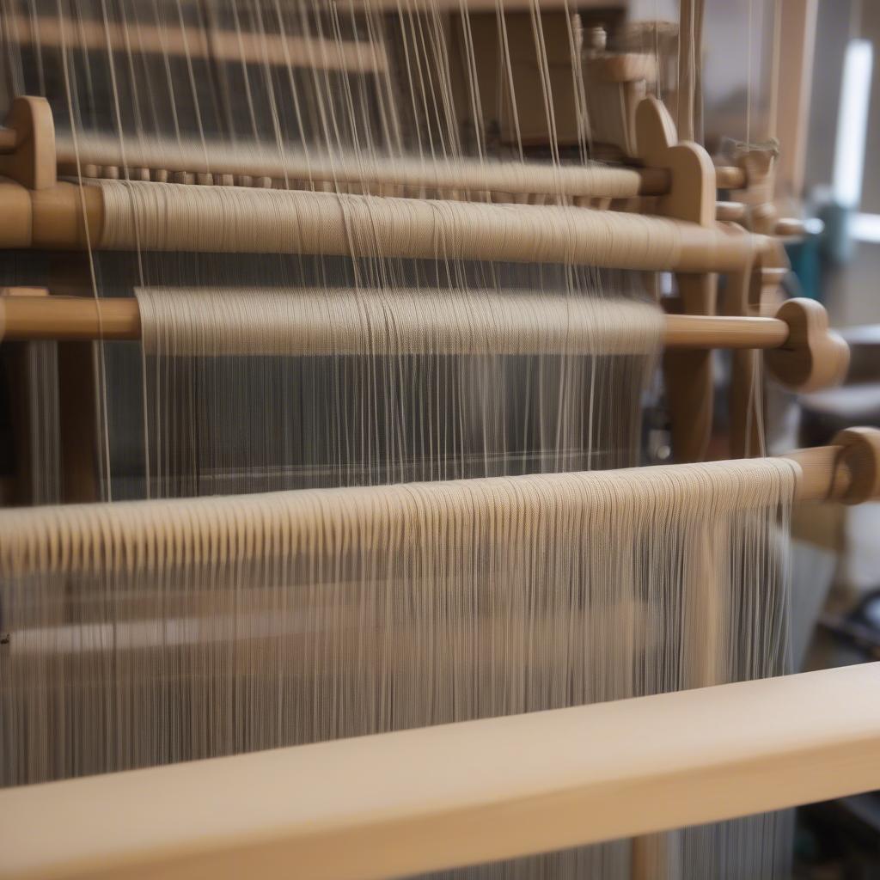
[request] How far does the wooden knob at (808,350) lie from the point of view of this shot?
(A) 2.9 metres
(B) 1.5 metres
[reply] B
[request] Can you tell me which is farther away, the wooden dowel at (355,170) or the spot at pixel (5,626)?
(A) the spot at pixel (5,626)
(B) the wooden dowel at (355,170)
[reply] B
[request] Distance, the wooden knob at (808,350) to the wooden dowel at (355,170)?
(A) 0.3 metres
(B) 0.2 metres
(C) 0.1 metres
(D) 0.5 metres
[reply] D
